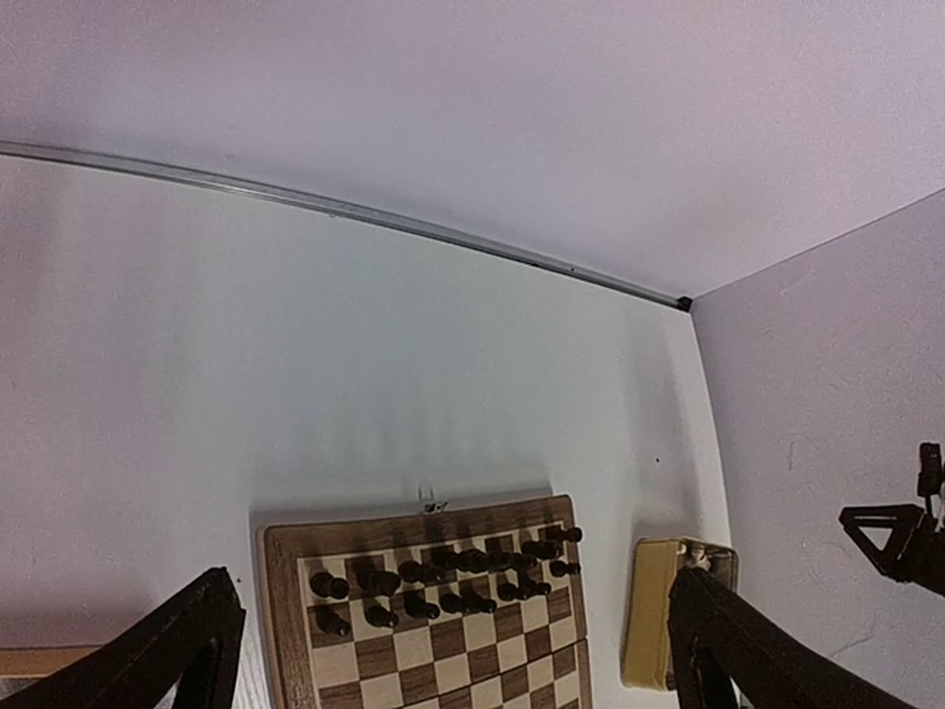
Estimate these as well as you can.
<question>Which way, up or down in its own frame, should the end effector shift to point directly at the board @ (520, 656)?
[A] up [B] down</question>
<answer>[B]</answer>
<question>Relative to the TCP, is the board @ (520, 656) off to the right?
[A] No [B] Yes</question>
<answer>[B]</answer>
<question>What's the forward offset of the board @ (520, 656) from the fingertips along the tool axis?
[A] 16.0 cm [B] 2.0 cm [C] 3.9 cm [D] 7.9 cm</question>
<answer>[A]</answer>
